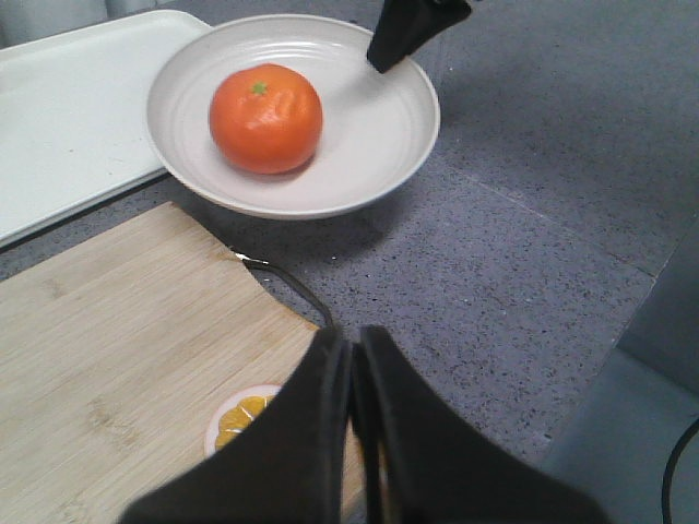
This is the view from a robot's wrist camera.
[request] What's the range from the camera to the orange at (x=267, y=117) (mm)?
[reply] I'd estimate 329 millimetres.
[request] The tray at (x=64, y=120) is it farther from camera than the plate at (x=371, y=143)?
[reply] Yes
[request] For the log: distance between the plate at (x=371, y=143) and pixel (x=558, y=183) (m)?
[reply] Around 0.183 metres, point to point.
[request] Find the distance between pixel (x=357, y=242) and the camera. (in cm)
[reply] Approximately 39.6 centimetres.
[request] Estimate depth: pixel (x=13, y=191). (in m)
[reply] Roughly 0.405 metres from the viewpoint.
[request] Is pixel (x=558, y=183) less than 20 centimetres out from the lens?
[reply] No
